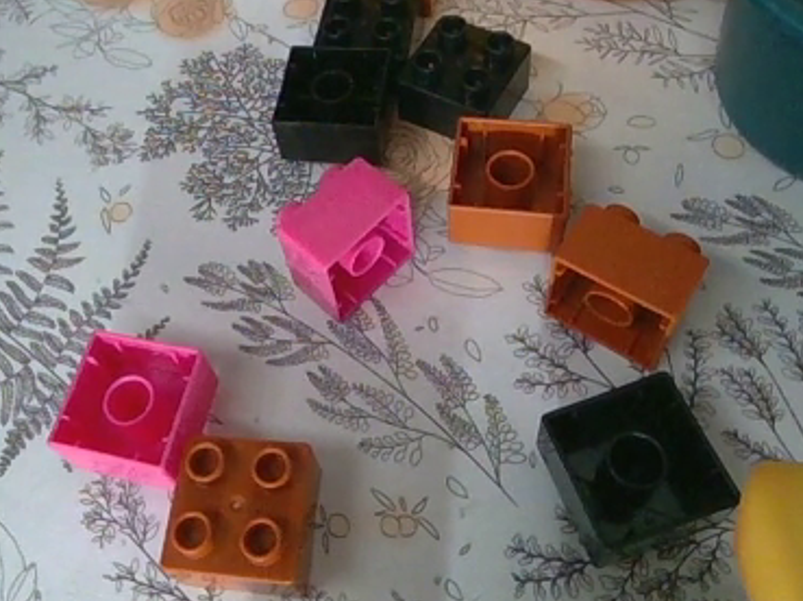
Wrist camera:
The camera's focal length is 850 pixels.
Seen from the camera, to align the gripper with the black brick located at (636, 467), should I move the black brick located at (636, 467) left or right?
Answer: Left
After mirroring the image horizontally, which of the two has the smaller x coordinate, the orange-brown brick located at (240, 506) or the black brick located at (636, 467)?
Answer: The black brick
To make the centring error on the orange-brown brick located at (240, 506) worse, should the camera be rotated left or right?
Answer: Right
